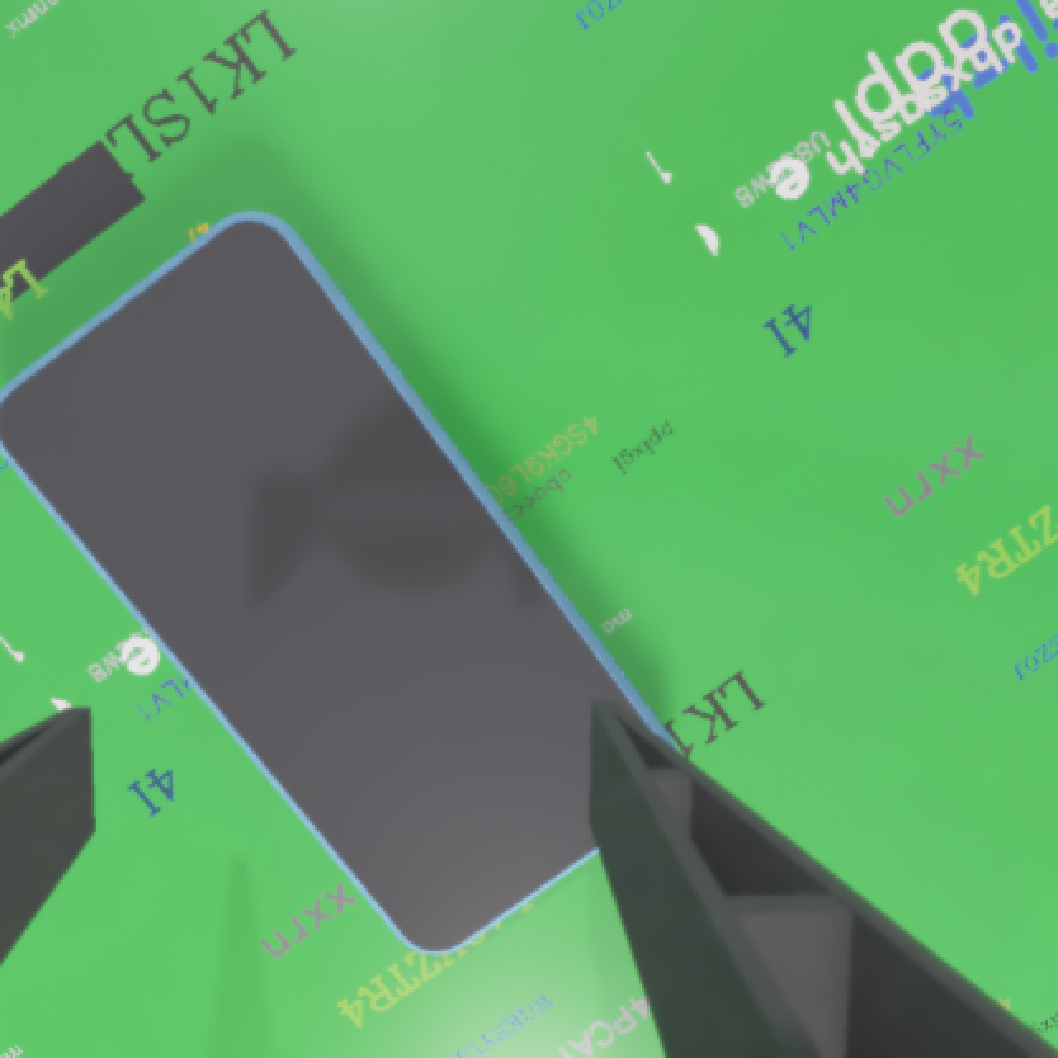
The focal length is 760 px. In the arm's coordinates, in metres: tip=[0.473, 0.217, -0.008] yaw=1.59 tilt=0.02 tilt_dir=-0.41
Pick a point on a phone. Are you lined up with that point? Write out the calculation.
Phone: pixel (326, 577)
Where the gripper would land: (375, 642)
Offset right in the picture ≈ -0.010 m
Offset up in the picture ≈ 0.013 m
Picture right, in the arm's axes = (cos(yaw), sin(yaw)) = (cos(1.59), sin(1.59)) = (-0.019, 1.000)
Picture up, in the arm's axes = (-sin(yaw), cos(yaw)) = (-1.000, -0.019)
Move = offset right · picture right + offset up · picture up = -0.010 · (-0.019, 1.000) + 0.013 · (-1.000, -0.019) = (-0.013, -0.010) m
New position = tip + move = (0.473, 0.217) + (-0.013, -0.010) = (0.460, 0.207) m
Distance to move = √((-0.013)² + (-0.010)²) = 0.016 m
Lined up (within 0.02 m)? 0.016 < 0.02, so yes
